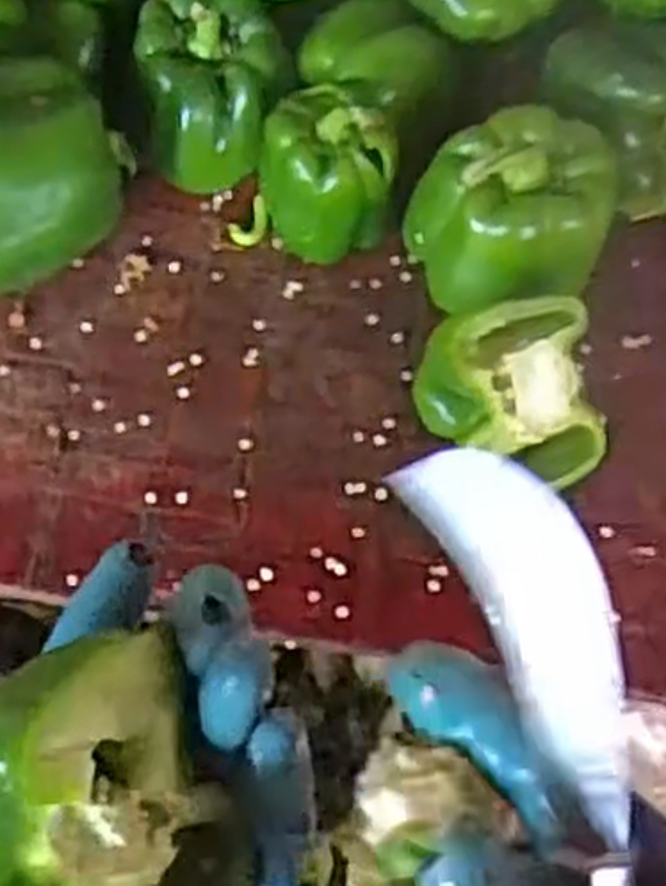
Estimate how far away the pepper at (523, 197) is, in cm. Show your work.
Opposite edges: (405, 210), (616, 209)
Real size ≈ 9.1 cm
Apparent size = √((616 − 405)² + (210 − 209)²) = 211 px
Focal length ≈ 1260 px
Distance from the camera = focal length × real size / apparent size = 1260 × 9.1 / 211 = 54.3 cm
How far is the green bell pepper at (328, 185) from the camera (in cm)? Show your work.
Opposite edges: (328, 84), (328, 264)
Real size ≈ 8.0 cm
Apparent size = 264 − 84 = 180 px
Distance from the camera = focal length × real size / apparent size = 1260 × 8.0 / 180 = 56.0 cm
